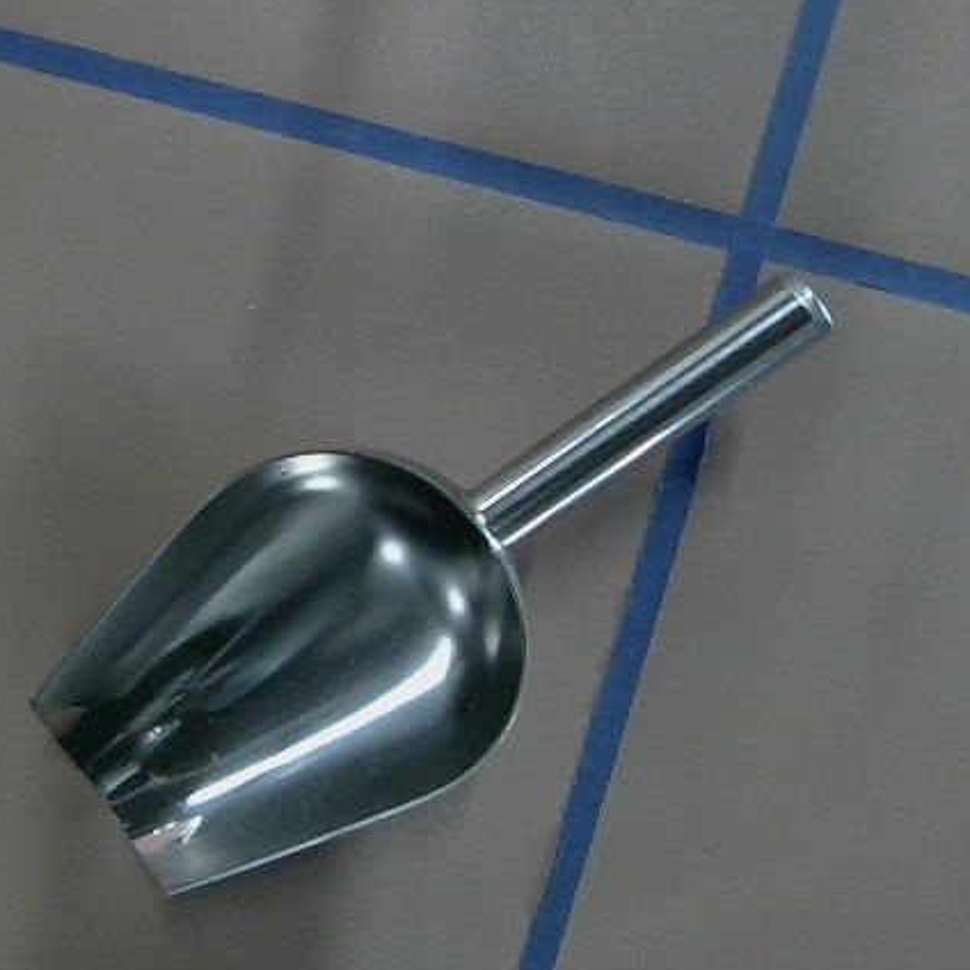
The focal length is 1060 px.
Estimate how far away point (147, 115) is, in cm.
31.2
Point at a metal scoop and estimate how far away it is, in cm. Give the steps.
Position in the image: (309, 664)
Endpoints: (106, 802), (815, 295)
Size in the image = sqrt((815 - 106)^2 + (802 - 295)^2) = 872 px
True size: about 23.0 cm
Distance = focal length * true size / size in the image = 1060 * 23.0 / 872 = 28.0 cm
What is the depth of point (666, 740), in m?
0.304
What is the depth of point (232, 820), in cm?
29.2
